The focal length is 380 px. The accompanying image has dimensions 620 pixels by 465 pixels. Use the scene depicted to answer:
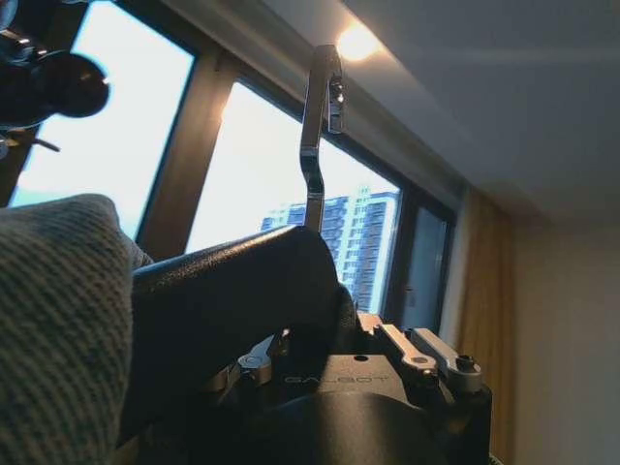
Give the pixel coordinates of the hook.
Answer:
(313, 126)

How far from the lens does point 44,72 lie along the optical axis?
15.9cm

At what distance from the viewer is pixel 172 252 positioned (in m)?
1.253

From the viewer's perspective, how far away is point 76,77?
0.162m

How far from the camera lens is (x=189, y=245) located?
4.348ft

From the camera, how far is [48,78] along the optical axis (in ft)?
0.522
